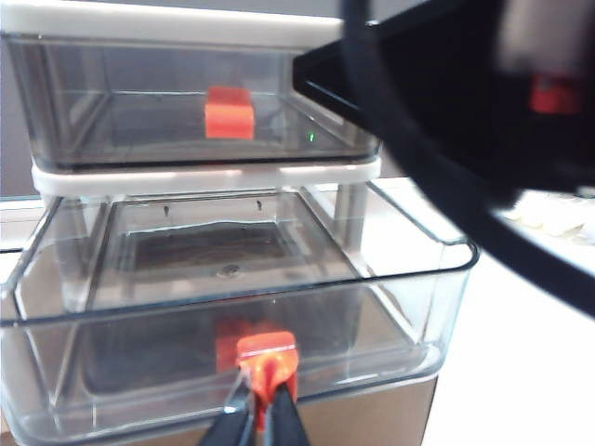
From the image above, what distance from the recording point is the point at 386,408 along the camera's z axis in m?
0.235

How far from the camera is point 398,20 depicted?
10.9cm

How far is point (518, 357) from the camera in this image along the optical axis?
36.5 cm

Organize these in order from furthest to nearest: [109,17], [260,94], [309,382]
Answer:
[309,382], [260,94], [109,17]

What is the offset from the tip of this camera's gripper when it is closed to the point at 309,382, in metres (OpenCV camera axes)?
(0.011, 0.040, 0.114)

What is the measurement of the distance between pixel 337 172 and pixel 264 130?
1.32 inches

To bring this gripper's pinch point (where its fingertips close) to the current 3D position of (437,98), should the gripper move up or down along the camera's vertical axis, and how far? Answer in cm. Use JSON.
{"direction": "up", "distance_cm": 7.1}

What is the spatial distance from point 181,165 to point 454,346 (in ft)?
1.016

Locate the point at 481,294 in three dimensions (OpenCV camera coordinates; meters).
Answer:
(0.187, 0.074, 0.451)

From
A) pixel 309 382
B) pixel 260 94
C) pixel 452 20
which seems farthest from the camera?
pixel 309 382

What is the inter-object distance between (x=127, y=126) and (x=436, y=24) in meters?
0.103

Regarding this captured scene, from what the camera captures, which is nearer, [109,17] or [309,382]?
[109,17]

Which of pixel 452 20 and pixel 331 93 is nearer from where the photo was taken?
pixel 452 20

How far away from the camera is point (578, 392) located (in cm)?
32.8

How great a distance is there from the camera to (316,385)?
21.1cm

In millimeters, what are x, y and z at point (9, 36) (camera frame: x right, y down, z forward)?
(-87, -55, 123)

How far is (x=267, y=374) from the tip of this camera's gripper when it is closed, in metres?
0.005

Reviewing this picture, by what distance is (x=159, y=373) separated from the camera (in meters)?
0.187

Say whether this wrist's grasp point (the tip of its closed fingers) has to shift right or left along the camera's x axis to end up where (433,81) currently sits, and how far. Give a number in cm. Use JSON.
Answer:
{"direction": "right", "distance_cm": 4.3}

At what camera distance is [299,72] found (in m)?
0.144

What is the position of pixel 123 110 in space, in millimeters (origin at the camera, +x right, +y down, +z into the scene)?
(-61, -38, 143)

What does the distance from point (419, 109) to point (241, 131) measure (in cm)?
6.0

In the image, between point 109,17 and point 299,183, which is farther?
point 299,183

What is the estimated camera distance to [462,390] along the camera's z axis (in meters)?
0.327

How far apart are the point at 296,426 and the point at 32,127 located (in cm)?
12.6

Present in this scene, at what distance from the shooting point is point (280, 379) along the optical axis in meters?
0.099

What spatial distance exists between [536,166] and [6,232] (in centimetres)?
62.1
